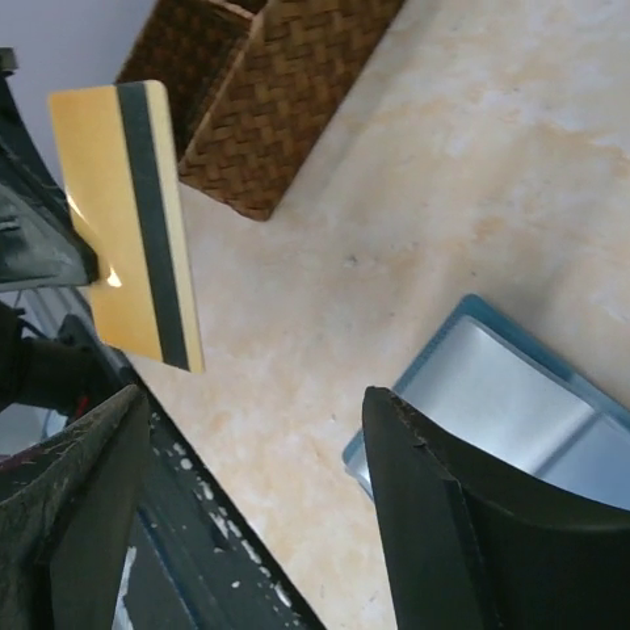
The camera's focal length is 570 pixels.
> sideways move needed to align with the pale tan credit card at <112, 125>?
The sideways correction needed to align the end effector with the pale tan credit card at <112, 125> is 4.2 centimeters left.
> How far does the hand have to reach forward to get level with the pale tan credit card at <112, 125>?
Measured along the approach axis, the fingertips are short of the pale tan credit card at <112, 125> by 6.5 centimeters.
